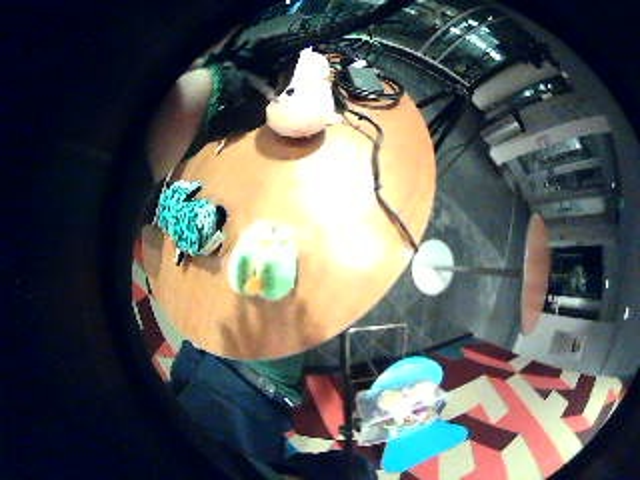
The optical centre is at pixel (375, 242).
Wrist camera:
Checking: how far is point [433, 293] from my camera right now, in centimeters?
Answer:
155.4 centimeters
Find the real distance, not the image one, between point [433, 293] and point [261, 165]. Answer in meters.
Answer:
1.684 meters
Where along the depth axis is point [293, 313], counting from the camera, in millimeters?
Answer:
197 millimeters
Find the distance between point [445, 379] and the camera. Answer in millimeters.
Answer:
940 millimeters
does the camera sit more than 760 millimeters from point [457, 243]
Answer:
yes
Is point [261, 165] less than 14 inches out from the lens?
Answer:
yes
